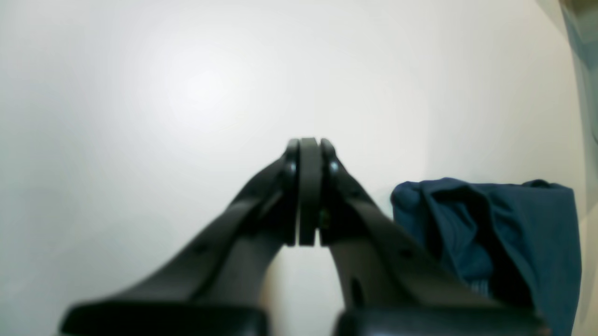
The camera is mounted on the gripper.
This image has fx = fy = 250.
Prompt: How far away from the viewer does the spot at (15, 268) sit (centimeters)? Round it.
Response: Maybe 12cm.

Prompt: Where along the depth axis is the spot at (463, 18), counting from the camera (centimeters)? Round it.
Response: I'd say 33cm.

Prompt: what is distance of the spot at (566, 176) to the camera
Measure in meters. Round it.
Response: Depth: 0.39m.

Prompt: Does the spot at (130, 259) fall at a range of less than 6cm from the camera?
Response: No.

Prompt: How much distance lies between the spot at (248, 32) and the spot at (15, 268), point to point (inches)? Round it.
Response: It comes to 8in.

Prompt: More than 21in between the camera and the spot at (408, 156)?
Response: No.

